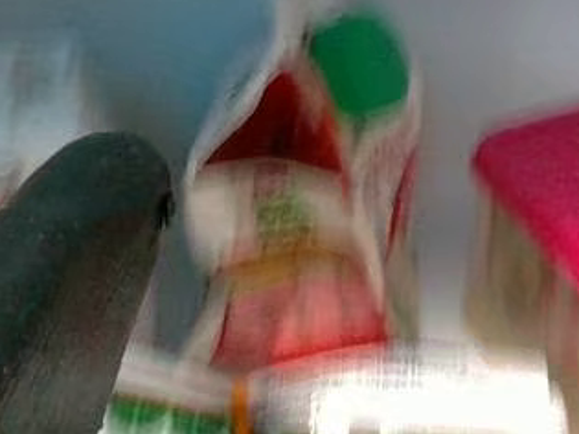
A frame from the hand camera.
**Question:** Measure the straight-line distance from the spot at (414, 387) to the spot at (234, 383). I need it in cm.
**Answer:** Just about 4.3 cm.

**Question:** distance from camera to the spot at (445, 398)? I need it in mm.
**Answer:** It's roughly 181 mm from the lens.

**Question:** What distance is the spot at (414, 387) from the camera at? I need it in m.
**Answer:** I'd say 0.179 m.

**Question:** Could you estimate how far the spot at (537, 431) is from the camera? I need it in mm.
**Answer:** Around 178 mm.

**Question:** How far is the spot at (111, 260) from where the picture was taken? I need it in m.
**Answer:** Close to 0.083 m.

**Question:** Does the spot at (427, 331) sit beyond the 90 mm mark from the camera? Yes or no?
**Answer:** yes

